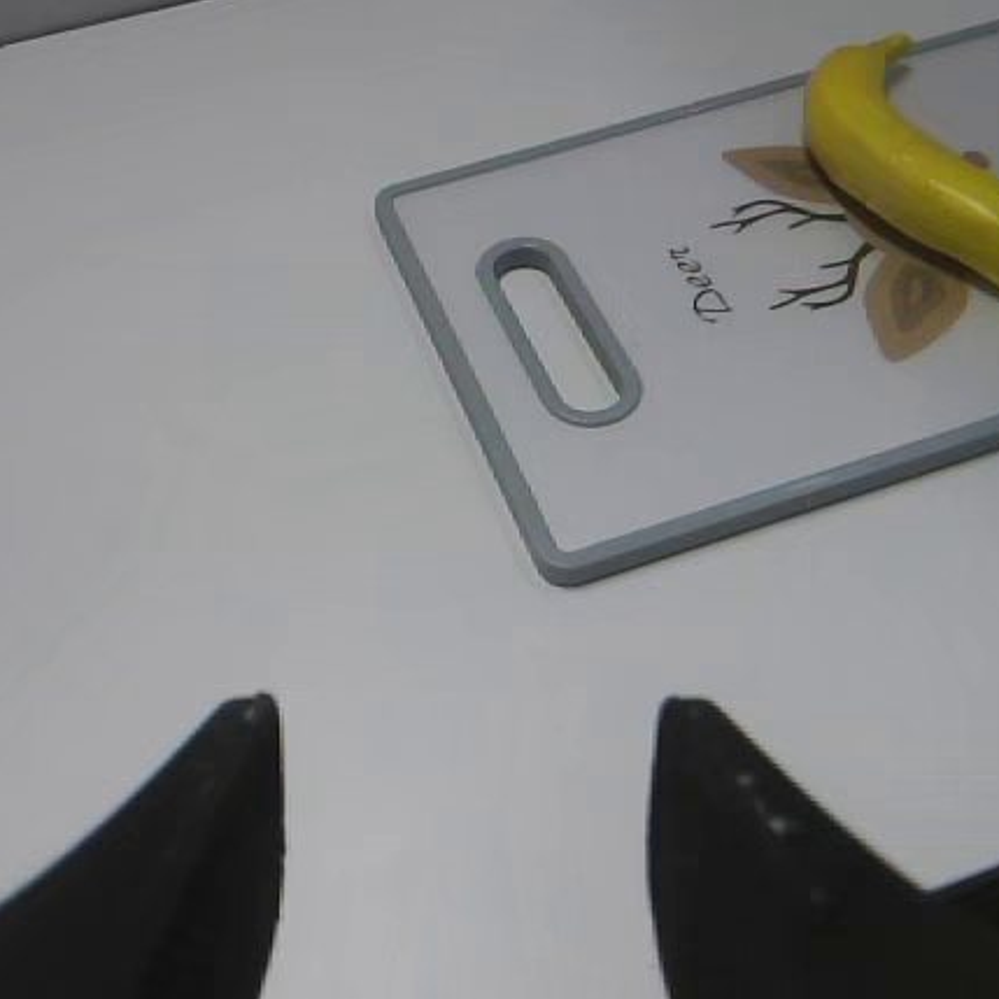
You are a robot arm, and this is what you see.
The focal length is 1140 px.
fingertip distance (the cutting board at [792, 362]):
14 inches
